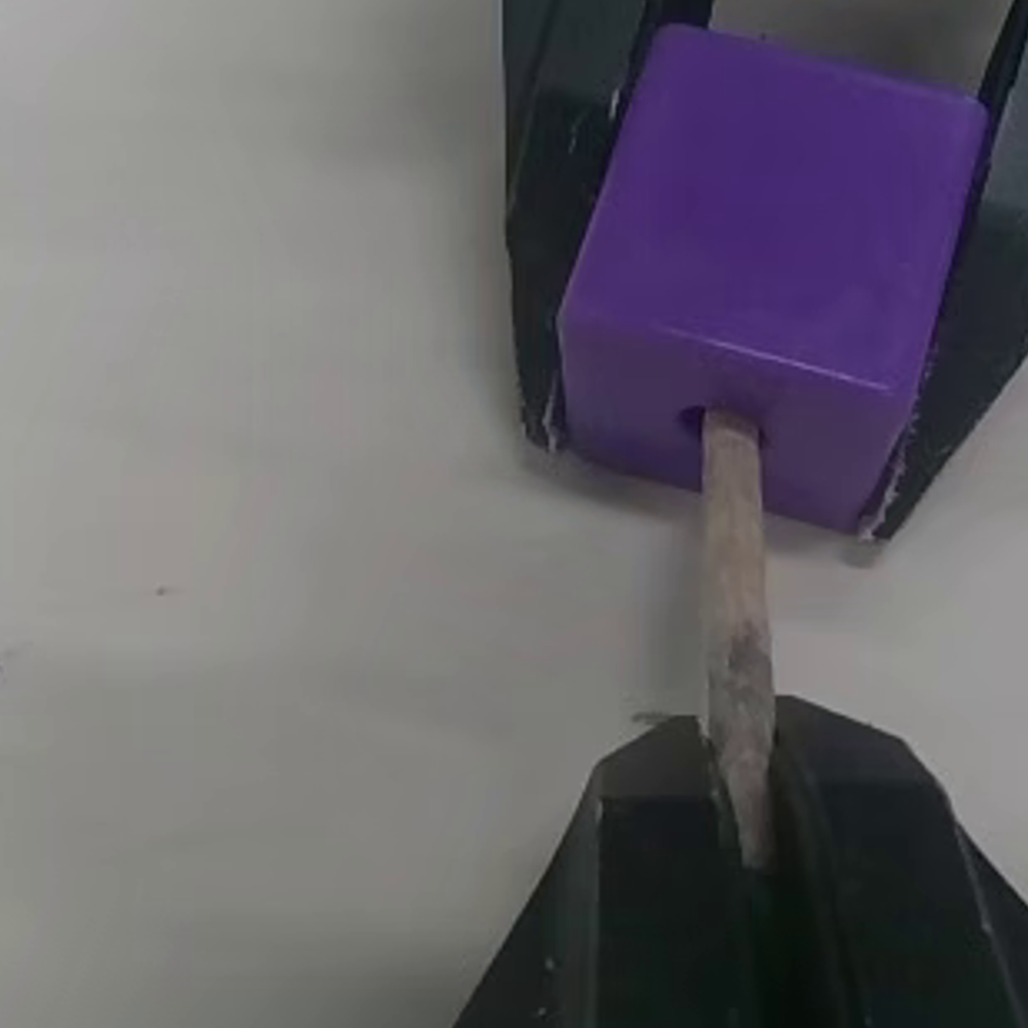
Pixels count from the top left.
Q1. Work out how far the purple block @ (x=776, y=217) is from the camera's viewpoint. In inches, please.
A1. Approximately 4.3 in.

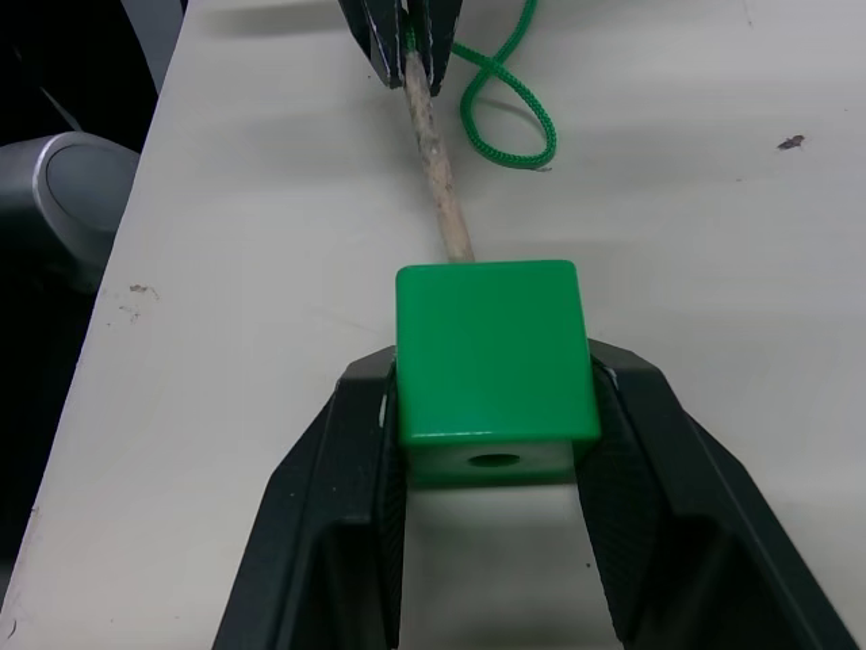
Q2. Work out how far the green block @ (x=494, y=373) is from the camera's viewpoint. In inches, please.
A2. Approximately 3.0 in.

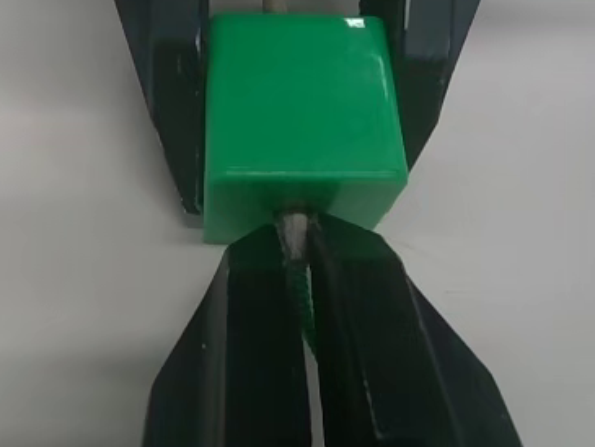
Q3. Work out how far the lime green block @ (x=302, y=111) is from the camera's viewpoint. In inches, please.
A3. Approximately 3.7 in.

